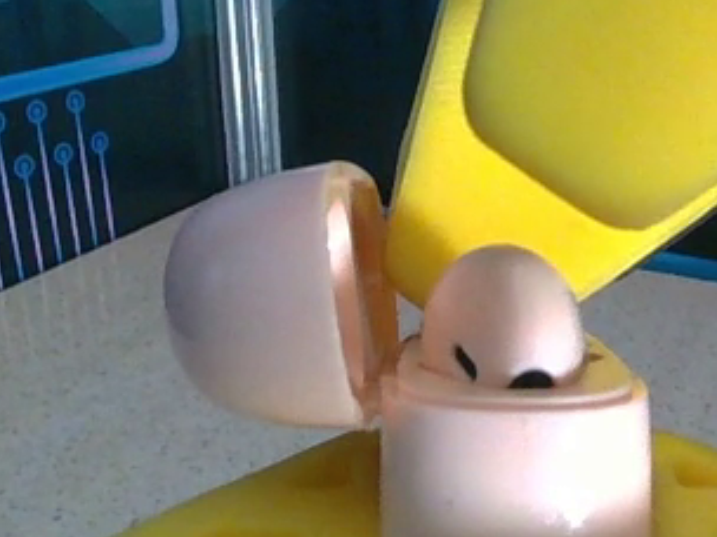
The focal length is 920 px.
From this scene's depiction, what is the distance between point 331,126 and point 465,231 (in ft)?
2.66

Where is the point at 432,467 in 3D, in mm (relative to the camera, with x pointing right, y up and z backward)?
(5, -13, -63)

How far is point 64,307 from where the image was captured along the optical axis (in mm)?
705

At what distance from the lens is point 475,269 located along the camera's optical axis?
7.0cm

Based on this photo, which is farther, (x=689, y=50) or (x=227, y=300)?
(x=227, y=300)

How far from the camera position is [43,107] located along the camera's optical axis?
74.1 centimetres

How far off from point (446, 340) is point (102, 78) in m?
0.76

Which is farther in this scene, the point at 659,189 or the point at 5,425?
the point at 5,425

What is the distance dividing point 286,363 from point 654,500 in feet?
0.10

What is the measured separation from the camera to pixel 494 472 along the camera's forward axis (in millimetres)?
61

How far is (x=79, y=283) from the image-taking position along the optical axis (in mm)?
743

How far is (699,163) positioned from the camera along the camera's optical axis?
0.05 meters

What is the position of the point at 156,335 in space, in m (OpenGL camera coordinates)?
(-0.133, -0.043, -0.656)

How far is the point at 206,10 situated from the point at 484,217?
82.0 centimetres

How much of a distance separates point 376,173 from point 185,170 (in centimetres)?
17.7

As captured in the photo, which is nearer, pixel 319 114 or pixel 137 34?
pixel 137 34

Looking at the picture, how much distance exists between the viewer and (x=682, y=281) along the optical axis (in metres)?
0.68

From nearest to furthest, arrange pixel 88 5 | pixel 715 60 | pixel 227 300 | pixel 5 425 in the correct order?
1. pixel 715 60
2. pixel 227 300
3. pixel 5 425
4. pixel 88 5

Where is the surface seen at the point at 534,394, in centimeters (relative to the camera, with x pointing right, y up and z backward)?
(1.2, -0.8, -6.2)

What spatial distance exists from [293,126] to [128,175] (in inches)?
6.77

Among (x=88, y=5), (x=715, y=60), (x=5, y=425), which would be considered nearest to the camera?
(x=715, y=60)

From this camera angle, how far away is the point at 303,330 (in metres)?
0.07

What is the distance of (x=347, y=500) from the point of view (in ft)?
0.25
